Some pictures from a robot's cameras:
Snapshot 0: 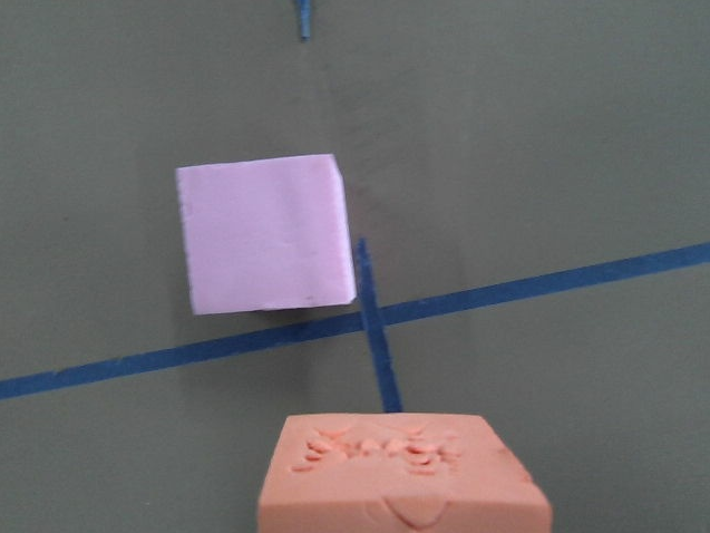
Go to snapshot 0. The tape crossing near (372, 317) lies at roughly 26.1 cm from the camera.
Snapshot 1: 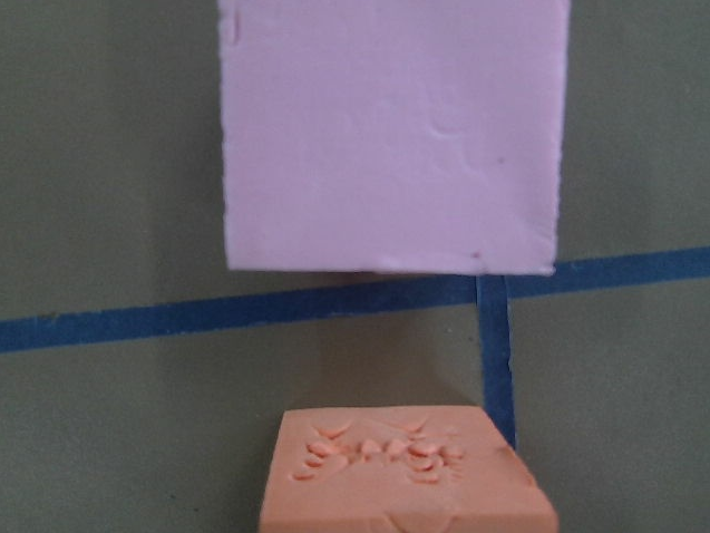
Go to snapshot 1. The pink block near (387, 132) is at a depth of 9.4 cm.
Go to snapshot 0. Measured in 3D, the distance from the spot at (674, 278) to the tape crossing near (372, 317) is 15.1 cm.
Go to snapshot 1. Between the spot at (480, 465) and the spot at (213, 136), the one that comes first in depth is the spot at (480, 465).
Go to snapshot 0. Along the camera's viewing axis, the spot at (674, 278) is 25.7 cm out.
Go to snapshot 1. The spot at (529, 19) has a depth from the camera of 9.2 cm.
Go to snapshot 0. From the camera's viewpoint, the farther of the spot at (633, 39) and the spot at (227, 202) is the spot at (633, 39).
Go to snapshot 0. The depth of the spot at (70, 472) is 26.6 cm.
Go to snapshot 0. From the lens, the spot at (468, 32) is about 26.0 cm away.
